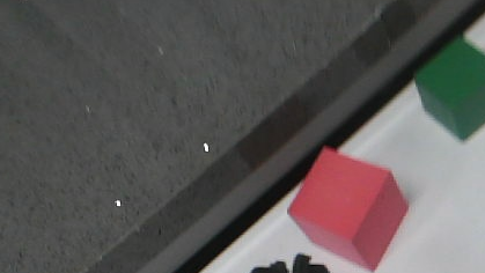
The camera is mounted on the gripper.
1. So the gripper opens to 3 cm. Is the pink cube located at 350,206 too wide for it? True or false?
True.
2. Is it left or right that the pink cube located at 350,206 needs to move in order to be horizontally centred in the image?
Left.
